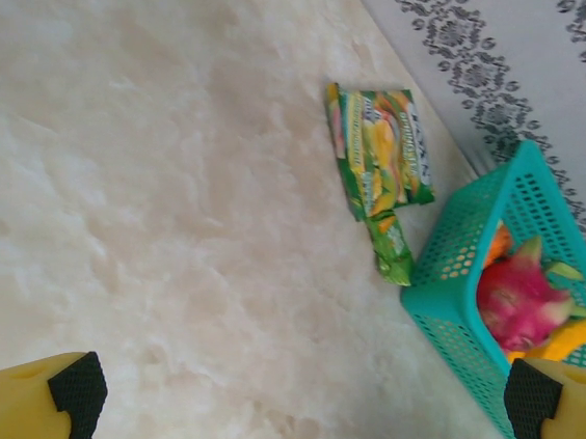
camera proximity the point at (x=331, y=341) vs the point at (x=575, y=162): The point at (x=331, y=341)
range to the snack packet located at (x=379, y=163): 0.415 metres
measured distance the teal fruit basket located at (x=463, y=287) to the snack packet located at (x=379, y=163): 0.148 metres
